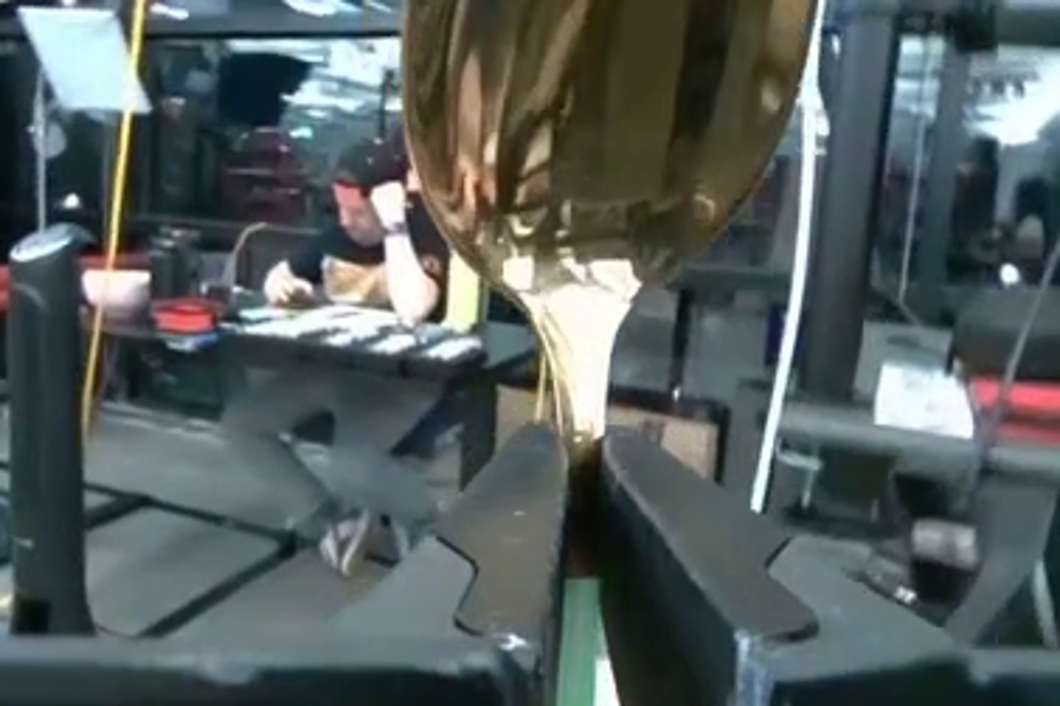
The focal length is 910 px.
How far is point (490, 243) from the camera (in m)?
0.106
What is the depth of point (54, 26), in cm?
351.6
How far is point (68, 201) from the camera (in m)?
3.827
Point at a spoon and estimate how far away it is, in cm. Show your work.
Location: (605, 35)
Edge pixels: (403, 89), (783, 134)
Apparent size = √((783 − 403)² + (134 − 89)²) = 383 px
Physical size ≈ 4.6 cm
Distance = focal length × physical size ÷ apparent size = 910 × 4.6 ÷ 383 = 10.9 cm
